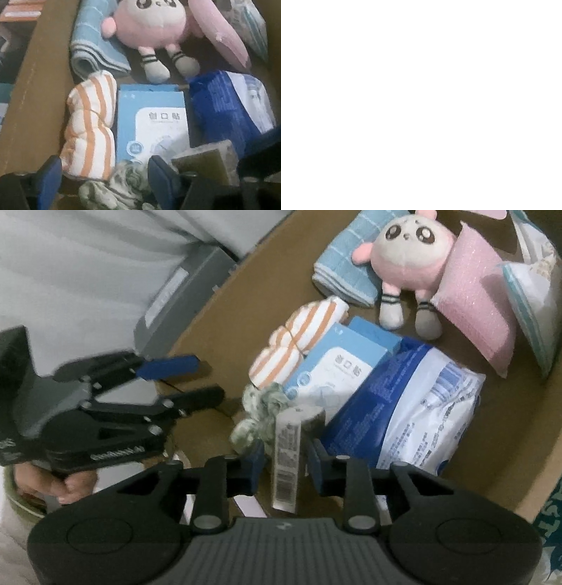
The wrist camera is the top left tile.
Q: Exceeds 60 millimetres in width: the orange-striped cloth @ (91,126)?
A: No
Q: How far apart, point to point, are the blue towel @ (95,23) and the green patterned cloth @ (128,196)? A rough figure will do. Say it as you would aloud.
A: Two hundred three millimetres
